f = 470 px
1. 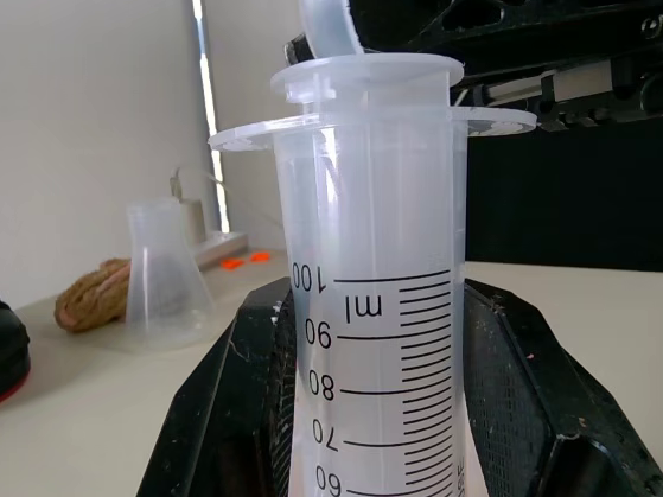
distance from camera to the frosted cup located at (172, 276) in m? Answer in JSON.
{"value_m": 0.437}

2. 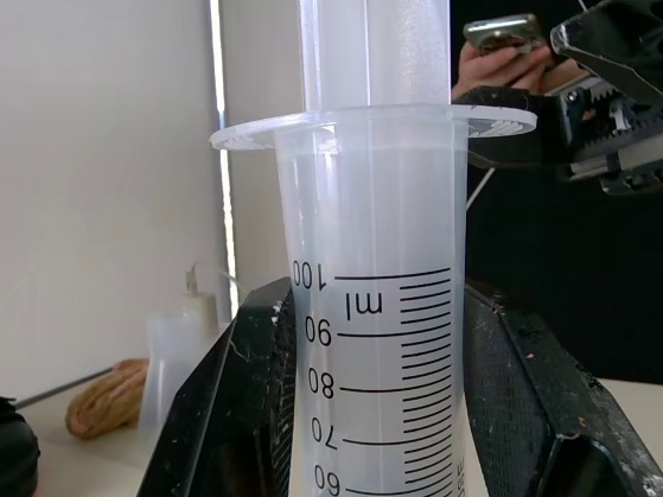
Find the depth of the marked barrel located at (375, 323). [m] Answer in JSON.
{"value_m": 0.084}

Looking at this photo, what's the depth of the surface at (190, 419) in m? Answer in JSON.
{"value_m": 0.062}

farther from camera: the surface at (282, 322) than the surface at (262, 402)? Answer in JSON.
{"value": true}

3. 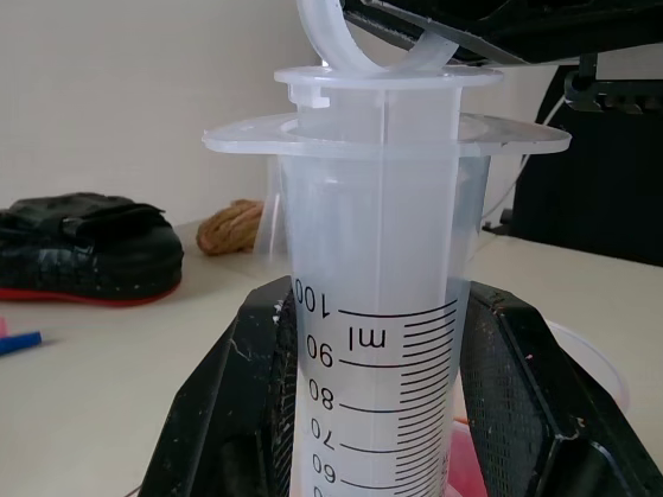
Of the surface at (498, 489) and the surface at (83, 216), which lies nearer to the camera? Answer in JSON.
{"value": "surface at (498, 489)"}

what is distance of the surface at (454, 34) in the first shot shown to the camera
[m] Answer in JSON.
{"value_m": 0.084}

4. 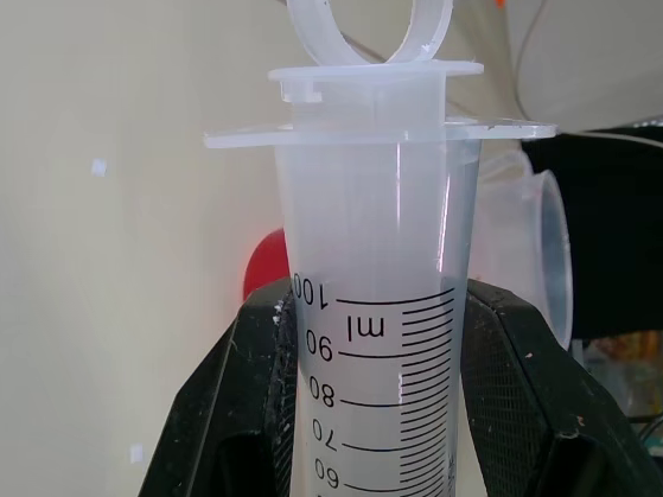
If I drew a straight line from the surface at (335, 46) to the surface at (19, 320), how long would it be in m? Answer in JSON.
{"value_m": 0.103}

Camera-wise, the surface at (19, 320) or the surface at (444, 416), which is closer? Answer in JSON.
{"value": "surface at (444, 416)"}

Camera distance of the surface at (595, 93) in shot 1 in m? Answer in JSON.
{"value_m": 0.107}

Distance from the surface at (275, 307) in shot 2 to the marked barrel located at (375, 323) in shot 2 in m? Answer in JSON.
{"value_m": 0.018}

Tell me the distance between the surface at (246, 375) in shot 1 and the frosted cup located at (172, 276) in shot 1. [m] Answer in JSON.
{"value_m": 0.395}

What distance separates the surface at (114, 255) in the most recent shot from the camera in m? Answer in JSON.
{"value_m": 0.140}

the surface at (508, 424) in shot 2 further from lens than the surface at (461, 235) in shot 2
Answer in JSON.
{"value": false}

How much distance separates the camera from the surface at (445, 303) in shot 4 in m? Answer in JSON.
{"value_m": 0.085}

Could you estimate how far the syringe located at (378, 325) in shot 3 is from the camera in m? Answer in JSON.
{"value_m": 0.081}

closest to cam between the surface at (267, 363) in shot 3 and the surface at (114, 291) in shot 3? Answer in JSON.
{"value": "surface at (267, 363) in shot 3"}

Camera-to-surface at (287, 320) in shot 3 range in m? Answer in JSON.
{"value_m": 0.084}

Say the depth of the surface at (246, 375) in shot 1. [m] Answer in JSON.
{"value_m": 0.067}

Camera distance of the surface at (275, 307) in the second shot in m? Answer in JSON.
{"value_m": 0.085}

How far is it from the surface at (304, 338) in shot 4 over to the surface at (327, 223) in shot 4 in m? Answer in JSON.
{"value_m": 0.024}

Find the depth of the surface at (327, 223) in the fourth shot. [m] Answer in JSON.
{"value_m": 0.081}

